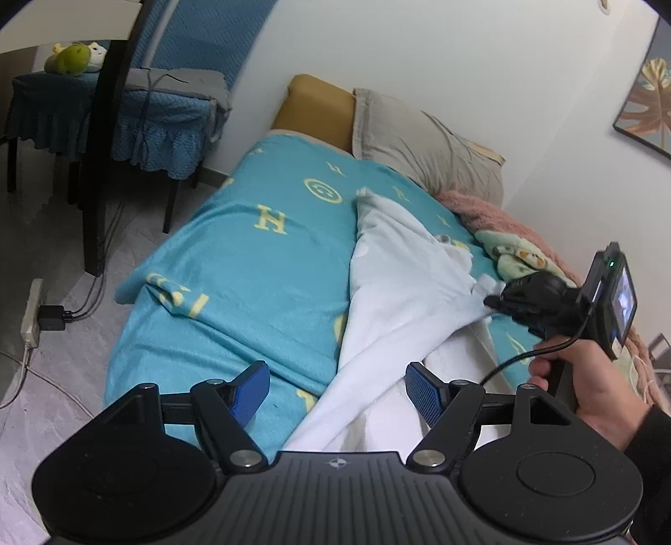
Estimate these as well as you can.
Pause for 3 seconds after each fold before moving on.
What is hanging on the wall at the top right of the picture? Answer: It is a framed picture of a golden leaf.
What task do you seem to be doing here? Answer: Folding clothing on a bed
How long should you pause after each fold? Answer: You should pause for 3 seconds after each fold.
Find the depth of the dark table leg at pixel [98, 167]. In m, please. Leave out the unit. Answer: 0.462
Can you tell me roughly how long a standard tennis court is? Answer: A standard tennis court is about 23.8 metres long.
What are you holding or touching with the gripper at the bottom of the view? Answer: The jaws look open and don't appear to be gripping anything, though white fabric lies just beyond them.
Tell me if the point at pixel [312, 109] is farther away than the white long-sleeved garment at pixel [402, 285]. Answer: yes
